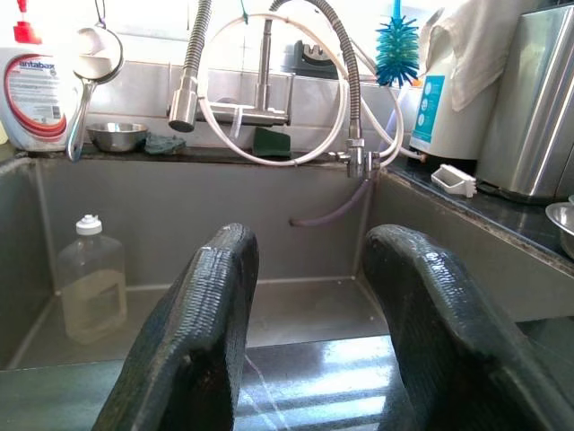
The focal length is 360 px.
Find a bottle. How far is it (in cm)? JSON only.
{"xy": [91, 264], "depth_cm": 45.8}
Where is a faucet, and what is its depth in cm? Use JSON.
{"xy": [360, 161], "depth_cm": 48.0}
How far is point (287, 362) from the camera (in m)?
0.155
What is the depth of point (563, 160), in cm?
45.1
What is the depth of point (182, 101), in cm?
33.2
